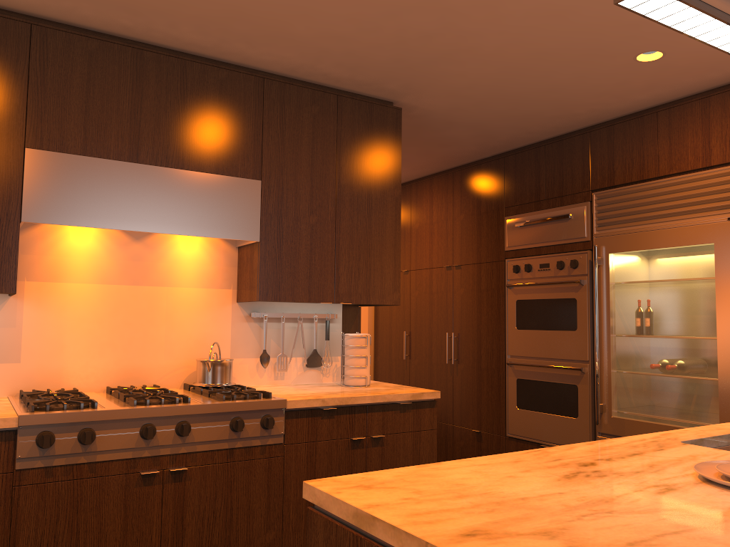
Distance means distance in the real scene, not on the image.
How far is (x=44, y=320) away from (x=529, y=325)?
309 centimetres

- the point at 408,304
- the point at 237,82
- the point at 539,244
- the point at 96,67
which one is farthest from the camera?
the point at 408,304

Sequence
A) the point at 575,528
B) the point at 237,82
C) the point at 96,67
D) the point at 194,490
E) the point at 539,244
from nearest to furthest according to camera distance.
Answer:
1. the point at 575,528
2. the point at 194,490
3. the point at 96,67
4. the point at 237,82
5. the point at 539,244

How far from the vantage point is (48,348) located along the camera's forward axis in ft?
9.71

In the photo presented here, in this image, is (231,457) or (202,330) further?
(202,330)

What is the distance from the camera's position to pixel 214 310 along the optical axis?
340cm

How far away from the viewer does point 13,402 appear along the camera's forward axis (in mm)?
2634

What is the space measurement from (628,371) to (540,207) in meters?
1.30

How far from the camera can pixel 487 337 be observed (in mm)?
4861

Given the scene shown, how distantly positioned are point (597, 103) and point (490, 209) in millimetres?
1321

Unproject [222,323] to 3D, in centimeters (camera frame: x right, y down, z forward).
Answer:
(-77, 27, 342)

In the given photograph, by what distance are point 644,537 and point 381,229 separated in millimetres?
2690

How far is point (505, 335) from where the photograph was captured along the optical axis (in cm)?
471

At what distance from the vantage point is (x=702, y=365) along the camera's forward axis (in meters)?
3.45

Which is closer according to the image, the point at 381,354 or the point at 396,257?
the point at 396,257

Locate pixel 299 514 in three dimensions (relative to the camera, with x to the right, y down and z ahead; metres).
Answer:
(-0.30, 1.10, 2.89)

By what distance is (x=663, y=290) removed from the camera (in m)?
3.66

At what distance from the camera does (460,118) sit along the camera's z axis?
4076 mm

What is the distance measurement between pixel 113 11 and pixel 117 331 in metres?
1.48

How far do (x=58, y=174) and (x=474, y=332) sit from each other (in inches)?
129

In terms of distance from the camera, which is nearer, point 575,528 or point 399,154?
point 575,528

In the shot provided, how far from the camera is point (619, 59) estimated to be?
10.3ft

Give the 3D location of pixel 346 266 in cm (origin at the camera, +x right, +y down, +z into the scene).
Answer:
(-10, -4, 350)
